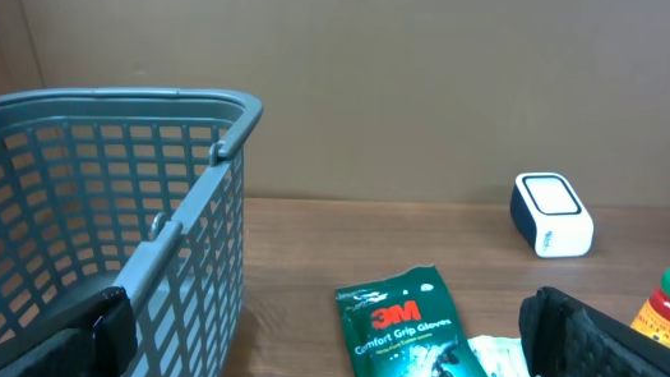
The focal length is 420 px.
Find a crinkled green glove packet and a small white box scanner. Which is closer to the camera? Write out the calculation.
Crinkled green glove packet: at (407, 348), depth ≈ 44.2 cm
Small white box scanner: at (550, 214), depth ≈ 62.5 cm
Depths: 44.2 < 62.5
Closer to the camera: crinkled green glove packet
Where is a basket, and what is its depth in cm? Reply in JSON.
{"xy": [65, 168], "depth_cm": 50.6}
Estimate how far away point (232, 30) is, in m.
0.67
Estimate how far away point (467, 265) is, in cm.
61.8
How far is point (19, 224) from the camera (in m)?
0.47
